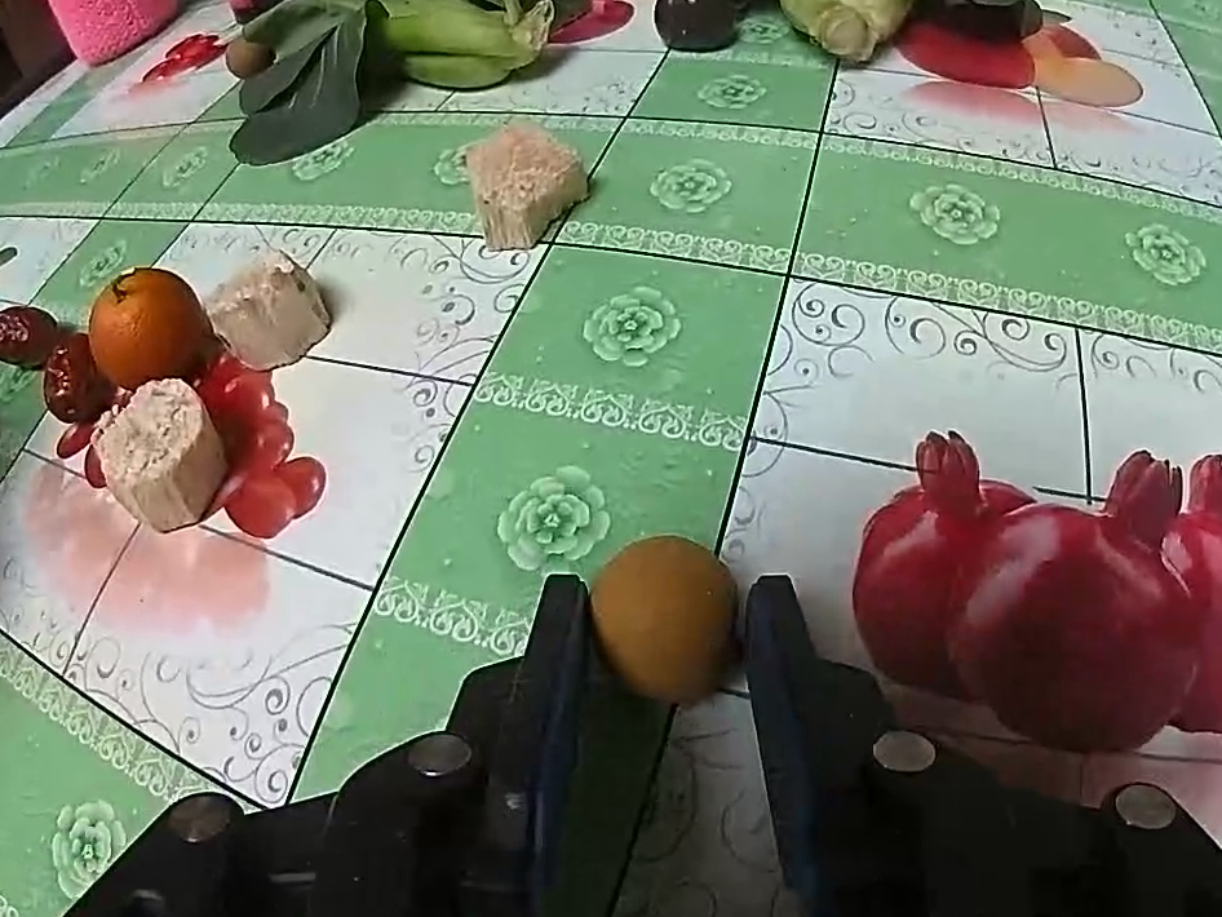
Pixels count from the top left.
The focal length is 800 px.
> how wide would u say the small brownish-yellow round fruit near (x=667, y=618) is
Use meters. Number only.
0.021
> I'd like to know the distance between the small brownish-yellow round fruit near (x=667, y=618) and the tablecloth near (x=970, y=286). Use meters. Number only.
0.109
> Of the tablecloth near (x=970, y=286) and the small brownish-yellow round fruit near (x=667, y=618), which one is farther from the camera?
tablecloth
